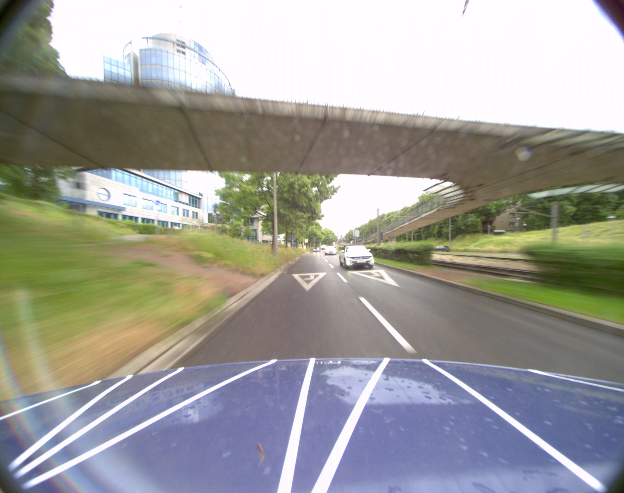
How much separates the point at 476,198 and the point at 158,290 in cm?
2148

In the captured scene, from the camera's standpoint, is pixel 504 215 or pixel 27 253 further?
pixel 504 215

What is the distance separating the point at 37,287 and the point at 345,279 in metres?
8.91

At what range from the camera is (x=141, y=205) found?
39.4 m

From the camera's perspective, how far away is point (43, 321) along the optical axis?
304cm

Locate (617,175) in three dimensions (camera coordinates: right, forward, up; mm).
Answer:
(17557, 12632, 4243)

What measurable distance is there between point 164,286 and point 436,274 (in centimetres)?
1085

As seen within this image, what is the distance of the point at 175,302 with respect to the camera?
4205 millimetres

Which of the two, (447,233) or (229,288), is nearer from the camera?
(229,288)

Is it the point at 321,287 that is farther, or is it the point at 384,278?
the point at 384,278

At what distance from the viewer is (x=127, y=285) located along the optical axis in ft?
14.2

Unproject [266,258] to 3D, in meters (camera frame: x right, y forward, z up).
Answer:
(-2.73, 12.85, -0.58)

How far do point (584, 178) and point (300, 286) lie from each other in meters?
18.1

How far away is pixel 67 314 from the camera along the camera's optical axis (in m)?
3.34

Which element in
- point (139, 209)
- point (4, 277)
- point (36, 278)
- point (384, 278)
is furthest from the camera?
point (139, 209)

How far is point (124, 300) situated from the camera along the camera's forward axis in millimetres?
3729

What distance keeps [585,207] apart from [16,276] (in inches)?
3036

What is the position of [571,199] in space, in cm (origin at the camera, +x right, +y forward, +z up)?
(5477, 4639, 1039)

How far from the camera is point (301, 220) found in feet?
86.9

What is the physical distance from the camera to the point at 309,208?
58.2 feet

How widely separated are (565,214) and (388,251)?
56.3 metres

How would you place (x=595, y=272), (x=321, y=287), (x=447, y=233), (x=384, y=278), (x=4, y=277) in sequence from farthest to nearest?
(x=447, y=233)
(x=384, y=278)
(x=321, y=287)
(x=595, y=272)
(x=4, y=277)

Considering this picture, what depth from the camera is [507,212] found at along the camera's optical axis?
6299 centimetres
